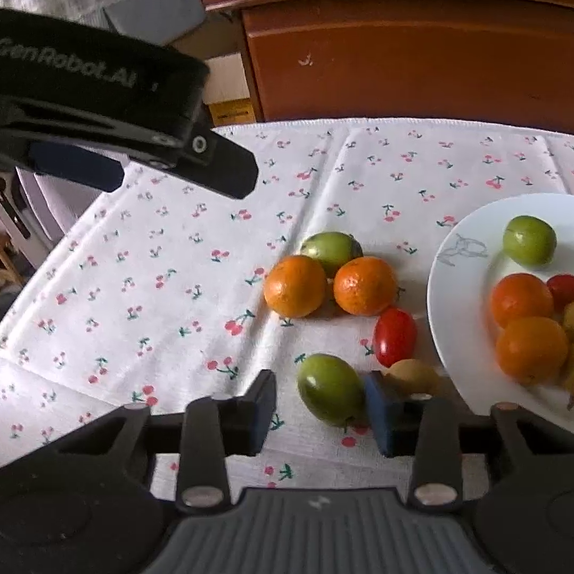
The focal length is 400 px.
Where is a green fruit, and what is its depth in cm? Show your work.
Location: (328, 381)
Endpoints: (309, 356), (352, 421)
Size in the image = √((352 − 309)² + (421 − 356)²) = 78 px
Real size ≈ 3.3 cm
Depth = focal length × real size ÷ size in the image = 400 × 3.3 ÷ 78 = 16.9 cm
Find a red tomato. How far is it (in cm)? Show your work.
Location: (396, 333)
Endpoints: (373, 333), (414, 342)
Size in the image = √((414 − 373)² + (342 − 333)²) = 42 px
Real size ≈ 2.0 cm
Depth = focal length × real size ÷ size in the image = 400 × 2.0 ÷ 42 = 19.0 cm
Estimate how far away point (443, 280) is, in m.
0.202
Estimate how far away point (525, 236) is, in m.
0.198
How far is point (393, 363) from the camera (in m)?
0.178
